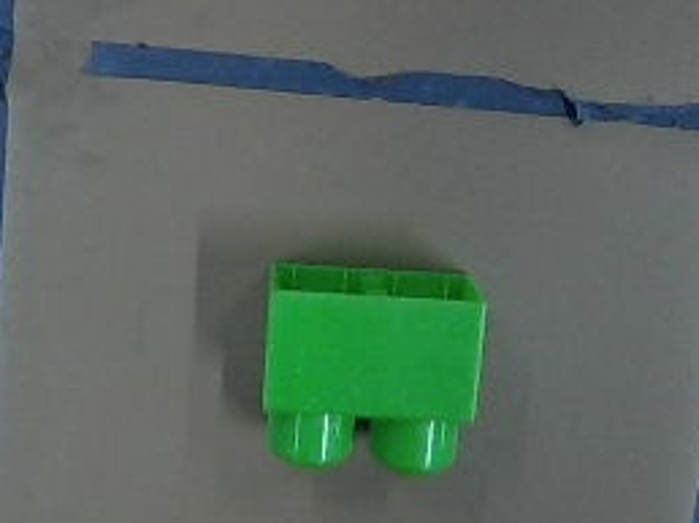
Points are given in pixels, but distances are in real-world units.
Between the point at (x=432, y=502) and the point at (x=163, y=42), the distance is 0.168 meters.
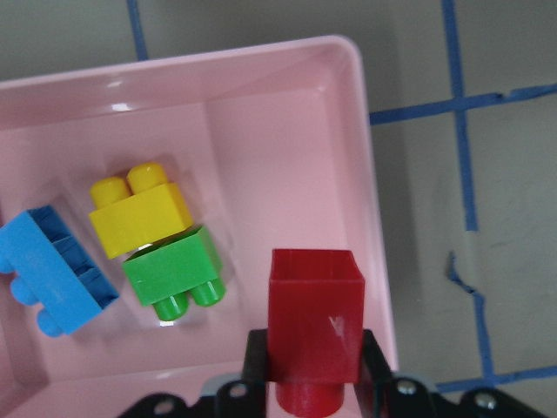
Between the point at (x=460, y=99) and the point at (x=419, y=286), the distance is 0.156 meters.
